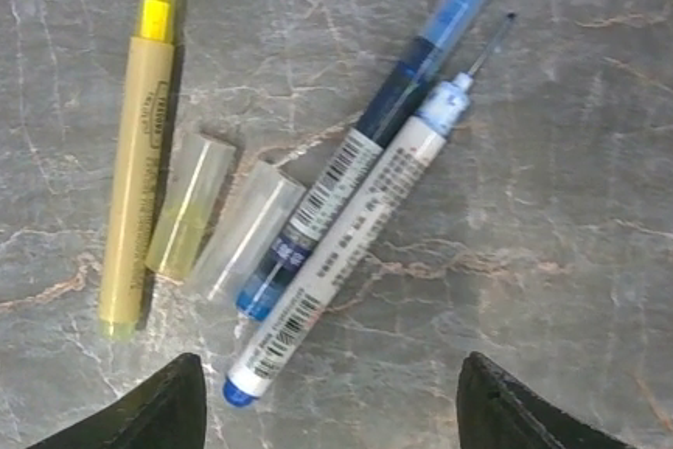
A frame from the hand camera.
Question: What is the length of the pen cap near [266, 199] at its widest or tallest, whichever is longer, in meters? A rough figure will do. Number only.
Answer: 0.04

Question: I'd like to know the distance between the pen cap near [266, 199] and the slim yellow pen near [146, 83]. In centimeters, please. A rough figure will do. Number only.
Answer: 4

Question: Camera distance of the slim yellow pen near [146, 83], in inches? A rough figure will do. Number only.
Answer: 7

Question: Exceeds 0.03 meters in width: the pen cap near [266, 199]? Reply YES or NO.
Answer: NO.

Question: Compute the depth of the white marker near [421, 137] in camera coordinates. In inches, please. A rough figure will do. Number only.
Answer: 7

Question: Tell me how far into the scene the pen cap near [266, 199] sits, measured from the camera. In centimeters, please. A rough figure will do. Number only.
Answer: 18

